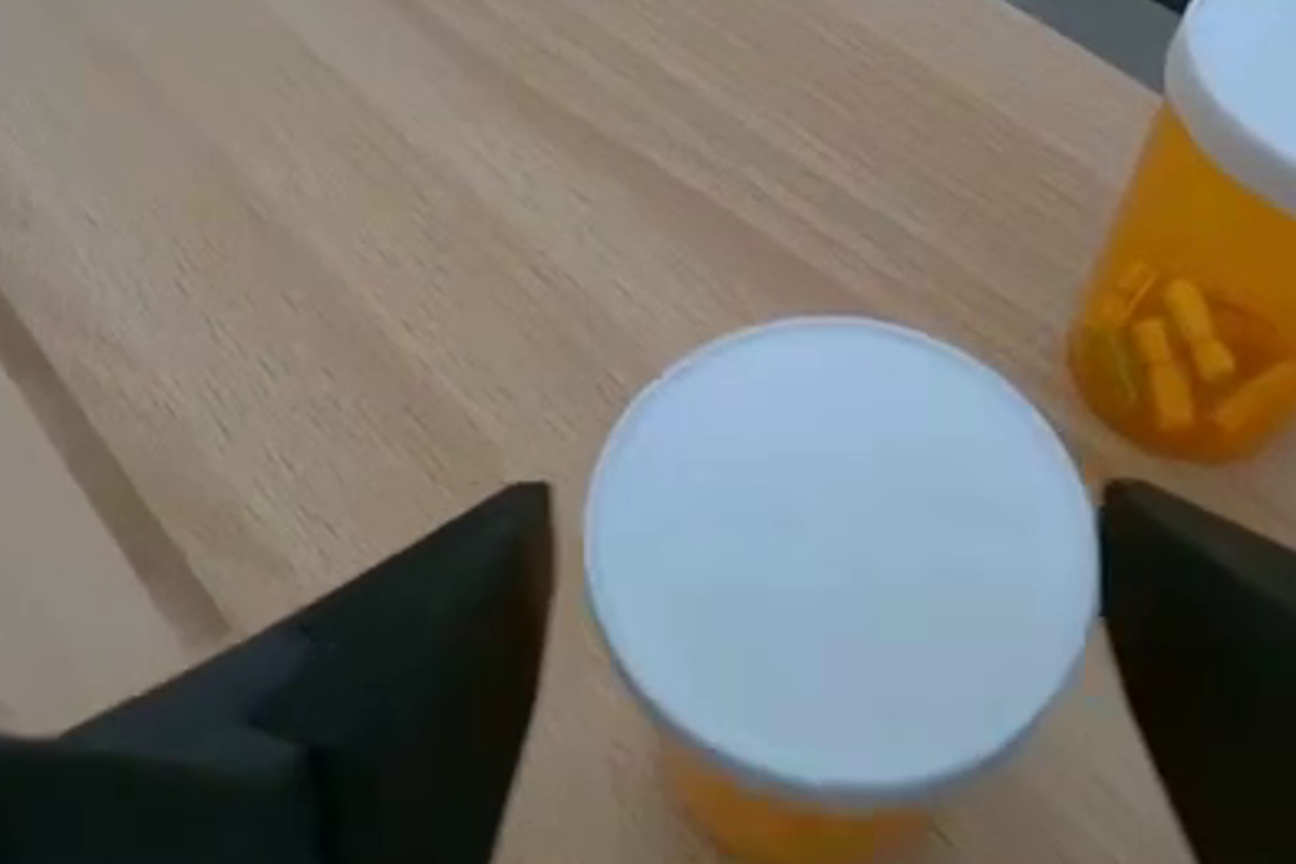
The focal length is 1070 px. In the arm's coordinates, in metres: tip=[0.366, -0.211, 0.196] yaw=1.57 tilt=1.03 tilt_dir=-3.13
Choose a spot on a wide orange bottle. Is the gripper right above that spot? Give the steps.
Wide orange bottle: at (832, 601)
Where the gripper would land: (833, 526)
Error right in the image ~ -0.002 m
Error up in the image ~ -0.016 m
Image right, in the arm's axes = (cos(yaw), sin(yaw)) = (cos(1.57), sin(1.57)) = (0.001, 1.000)
Image up, in the arm's axes = (-sin(yaw), cos(yaw)) = (-1.000, 0.001)
Move = error right * image right + error up * image up = -0.002 * (0.001, 1.000) + (-0.016) * (-1.000, 0.001) = (0.016, -0.002) m
New position = tip + move = (0.366, -0.211) + (0.016, -0.002) = (0.382, -0.213) m
Distance to move = sqrt(0.016**2 + (-0.002)**2) = 0.016 m
Lined up (within 0.02 m)? 0.016 < 0.02, so yes
